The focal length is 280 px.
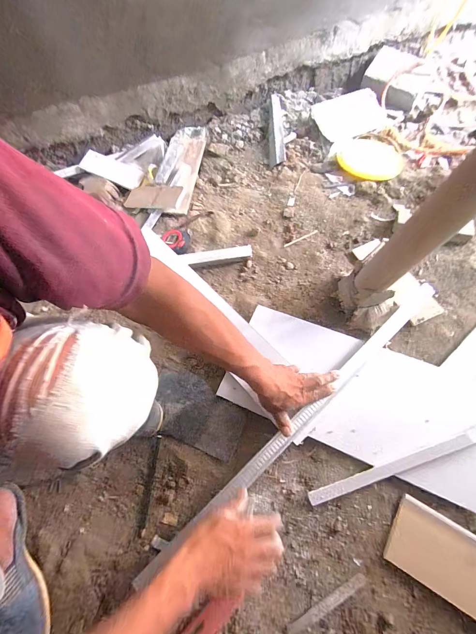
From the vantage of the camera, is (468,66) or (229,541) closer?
(229,541)

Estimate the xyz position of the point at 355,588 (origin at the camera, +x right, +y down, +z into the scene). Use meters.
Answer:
(0.179, 0.415, 0.432)

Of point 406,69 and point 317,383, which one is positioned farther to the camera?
point 406,69

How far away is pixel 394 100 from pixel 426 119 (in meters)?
0.13

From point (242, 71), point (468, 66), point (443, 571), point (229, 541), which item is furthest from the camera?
point (468, 66)

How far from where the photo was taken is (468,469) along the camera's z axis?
0.47 m

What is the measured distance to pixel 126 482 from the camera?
1.729ft

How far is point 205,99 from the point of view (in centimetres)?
98.5

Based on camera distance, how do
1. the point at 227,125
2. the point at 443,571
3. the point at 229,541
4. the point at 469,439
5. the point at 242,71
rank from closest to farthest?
the point at 229,541, the point at 443,571, the point at 469,439, the point at 242,71, the point at 227,125

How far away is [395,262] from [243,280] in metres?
0.34

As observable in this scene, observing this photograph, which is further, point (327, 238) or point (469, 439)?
point (327, 238)

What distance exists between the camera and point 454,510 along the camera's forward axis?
0.47m

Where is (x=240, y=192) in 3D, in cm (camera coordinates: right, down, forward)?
(0.8, -38.9, 88.2)

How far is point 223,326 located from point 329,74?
4.094 feet

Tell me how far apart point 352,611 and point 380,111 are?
55.92 inches

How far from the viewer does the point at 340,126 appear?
3.430 feet

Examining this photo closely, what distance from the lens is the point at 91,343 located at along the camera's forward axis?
22.4 centimetres

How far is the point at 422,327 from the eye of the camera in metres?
0.62

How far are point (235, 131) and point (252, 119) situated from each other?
0.10 meters

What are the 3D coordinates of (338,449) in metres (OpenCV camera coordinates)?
(0.180, 0.236, 0.506)

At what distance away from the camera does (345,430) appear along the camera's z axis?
1.696ft

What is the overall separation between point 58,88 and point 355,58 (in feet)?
3.45

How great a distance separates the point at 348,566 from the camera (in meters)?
0.45
